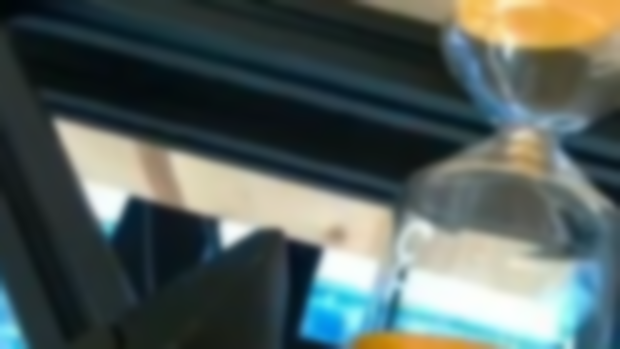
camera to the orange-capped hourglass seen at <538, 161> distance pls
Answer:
102 millimetres
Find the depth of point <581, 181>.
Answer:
101 millimetres
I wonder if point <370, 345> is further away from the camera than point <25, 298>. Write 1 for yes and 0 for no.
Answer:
0
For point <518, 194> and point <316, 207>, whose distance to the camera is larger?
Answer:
point <316, 207>
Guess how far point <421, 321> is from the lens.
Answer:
91 millimetres
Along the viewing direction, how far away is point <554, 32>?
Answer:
118 millimetres
